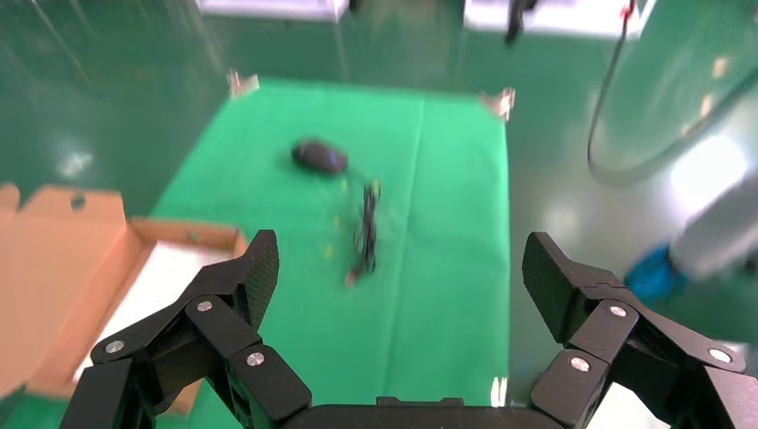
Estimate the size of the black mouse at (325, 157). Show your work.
Actual size ≈ 9.7 cm
Edge pixels: (293, 148), (346, 163)
Size in the image = √((346 − 293)² + (163 − 148)²) = 55 px
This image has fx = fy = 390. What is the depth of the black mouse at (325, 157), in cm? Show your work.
Distance from the camera = focal length × actual size / size in the image = 390 × 9.7 / 55 = 68.8 cm
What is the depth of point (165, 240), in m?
0.59
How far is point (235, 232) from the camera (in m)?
0.57
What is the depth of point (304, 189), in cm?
64.5
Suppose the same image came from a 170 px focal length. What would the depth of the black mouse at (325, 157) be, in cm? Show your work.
Distance from the camera = focal length × actual size / size in the image = 170 × 9.7 / 55 = 30.0 cm
